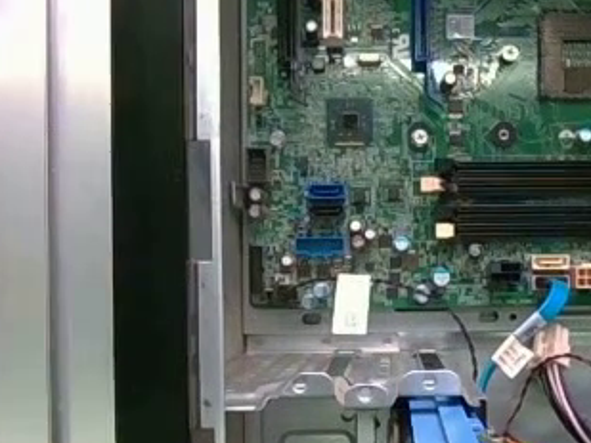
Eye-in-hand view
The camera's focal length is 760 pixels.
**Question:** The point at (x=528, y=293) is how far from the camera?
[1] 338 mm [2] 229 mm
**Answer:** 1

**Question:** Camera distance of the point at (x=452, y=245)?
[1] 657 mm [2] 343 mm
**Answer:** 2

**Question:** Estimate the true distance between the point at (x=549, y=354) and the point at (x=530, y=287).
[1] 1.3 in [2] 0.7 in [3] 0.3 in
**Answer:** 1

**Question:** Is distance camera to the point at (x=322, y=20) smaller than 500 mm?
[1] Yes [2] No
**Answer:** 1

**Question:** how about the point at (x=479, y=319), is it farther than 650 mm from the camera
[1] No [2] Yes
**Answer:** 1

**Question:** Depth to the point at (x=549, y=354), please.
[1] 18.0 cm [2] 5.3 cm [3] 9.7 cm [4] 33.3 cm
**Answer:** 4

